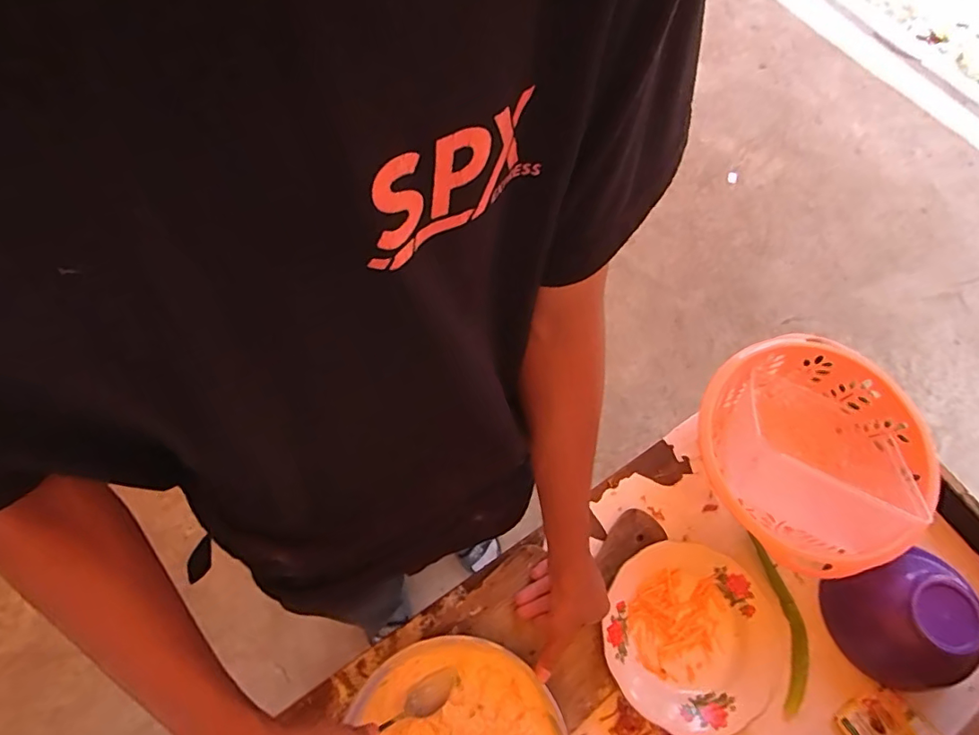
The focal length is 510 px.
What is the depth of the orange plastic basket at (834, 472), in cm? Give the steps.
Endpoints: (818, 336), (820, 580)
Physical size ~ 28.6 cm
Apparent size = sqrt((820 - 818)**2 + (580 - 336)**2) = 244 px
Depth = focal length * physical size / apparent size = 510 * 28.6 / 244 = 59.8 cm
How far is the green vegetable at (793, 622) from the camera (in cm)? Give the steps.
Endpoints: (750, 534), (788, 719)
Physical size ~ 21.0 cm
Apparent size = sqrt((788 - 750)**2 + (719 - 534)**2) = 189 px
Depth = focal length * physical size / apparent size = 510 * 21.0 / 189 = 56.7 cm
